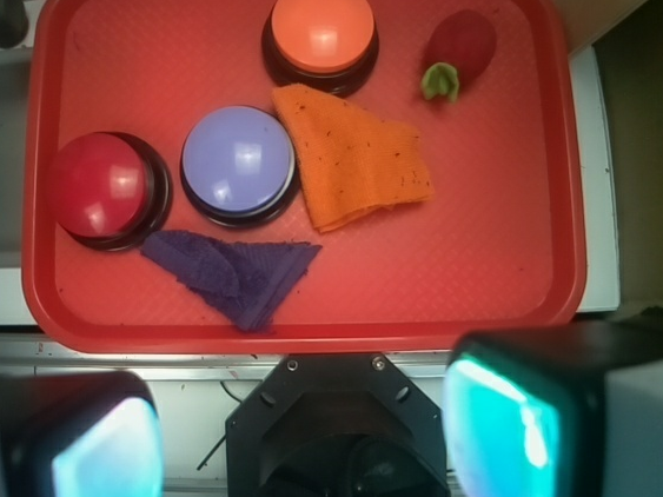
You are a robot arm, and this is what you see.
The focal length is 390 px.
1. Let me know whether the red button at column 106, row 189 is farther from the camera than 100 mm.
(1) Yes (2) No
1
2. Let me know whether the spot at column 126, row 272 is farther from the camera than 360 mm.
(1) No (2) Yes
1
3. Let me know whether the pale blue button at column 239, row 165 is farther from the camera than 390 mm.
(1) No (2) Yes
1
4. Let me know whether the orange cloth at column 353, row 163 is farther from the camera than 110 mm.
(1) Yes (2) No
1
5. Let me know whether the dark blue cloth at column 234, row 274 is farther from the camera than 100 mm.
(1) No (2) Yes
2
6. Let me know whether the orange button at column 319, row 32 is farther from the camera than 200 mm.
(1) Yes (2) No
1
